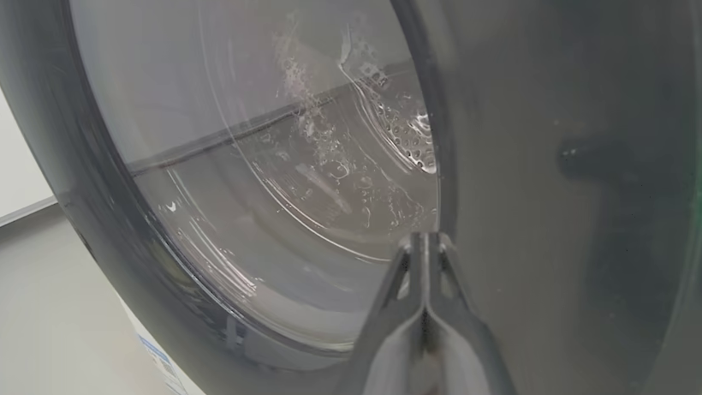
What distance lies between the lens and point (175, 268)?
13.07 inches

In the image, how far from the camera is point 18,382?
0.648 meters

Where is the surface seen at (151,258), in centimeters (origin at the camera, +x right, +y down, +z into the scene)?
(-14.8, 4.6, 33.3)

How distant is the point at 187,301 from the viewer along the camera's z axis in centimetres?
32.8

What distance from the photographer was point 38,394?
63.0cm

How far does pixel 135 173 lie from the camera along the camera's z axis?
32.3 centimetres

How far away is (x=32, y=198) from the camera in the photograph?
101.2 centimetres

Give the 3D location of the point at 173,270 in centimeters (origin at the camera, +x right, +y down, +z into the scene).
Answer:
(-13.2, 5.5, 33.2)

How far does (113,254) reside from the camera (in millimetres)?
342

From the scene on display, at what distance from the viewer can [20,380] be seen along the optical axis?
653 mm

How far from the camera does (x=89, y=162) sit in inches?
12.55

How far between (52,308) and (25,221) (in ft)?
1.163

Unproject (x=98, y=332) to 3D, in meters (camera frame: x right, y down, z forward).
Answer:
(-0.410, 0.220, 0.730)
